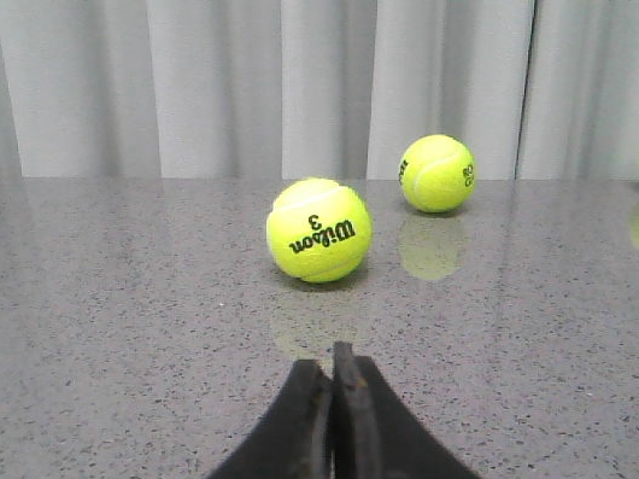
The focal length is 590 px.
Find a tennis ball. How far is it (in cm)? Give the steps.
Pixel: (320, 222)
Endpoints: (271, 211), (366, 250)
Size in pixels = sqrt((366 - 271)^2 + (250 - 211)^2) = 103 px
True size ≈ 6.8 cm
Distance from the camera = focal length * true size / size in pixels = 590 * 6.8 / 103 = 39.0 cm
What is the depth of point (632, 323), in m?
0.35
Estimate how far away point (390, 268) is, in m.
0.43
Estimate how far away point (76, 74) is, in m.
0.65
